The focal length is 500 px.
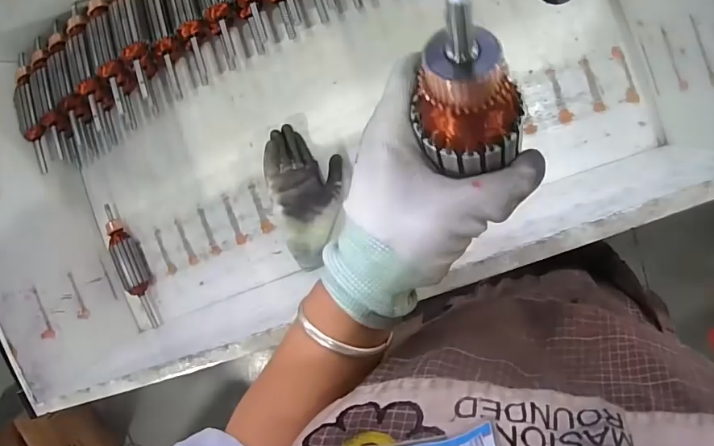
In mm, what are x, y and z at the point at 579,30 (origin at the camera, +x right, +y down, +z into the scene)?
(317, -296, 647)

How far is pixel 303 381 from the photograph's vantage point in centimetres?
26.9

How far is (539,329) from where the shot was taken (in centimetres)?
29.0

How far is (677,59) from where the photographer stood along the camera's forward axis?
0.497 metres

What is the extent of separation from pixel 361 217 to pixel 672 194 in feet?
0.986

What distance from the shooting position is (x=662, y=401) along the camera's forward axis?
0.681ft

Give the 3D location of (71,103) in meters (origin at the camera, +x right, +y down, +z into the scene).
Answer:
(-0.497, -0.205, 0.732)

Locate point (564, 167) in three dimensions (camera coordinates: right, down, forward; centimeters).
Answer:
(30.2, -8.6, 68.4)

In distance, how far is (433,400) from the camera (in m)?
0.221

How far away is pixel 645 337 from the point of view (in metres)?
0.253

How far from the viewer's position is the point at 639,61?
0.623 metres

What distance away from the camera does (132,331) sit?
0.903 meters

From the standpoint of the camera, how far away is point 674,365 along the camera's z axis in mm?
227
